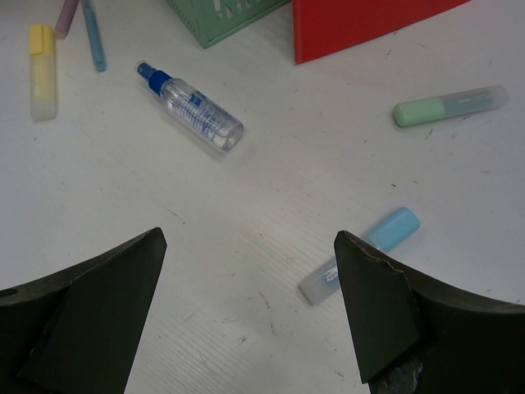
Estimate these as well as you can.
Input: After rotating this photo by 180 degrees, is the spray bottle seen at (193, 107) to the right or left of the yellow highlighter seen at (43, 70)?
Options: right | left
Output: left
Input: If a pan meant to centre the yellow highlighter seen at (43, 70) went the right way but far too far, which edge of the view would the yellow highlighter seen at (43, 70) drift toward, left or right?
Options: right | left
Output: right
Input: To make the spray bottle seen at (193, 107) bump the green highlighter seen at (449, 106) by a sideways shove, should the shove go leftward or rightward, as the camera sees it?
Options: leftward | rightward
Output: rightward
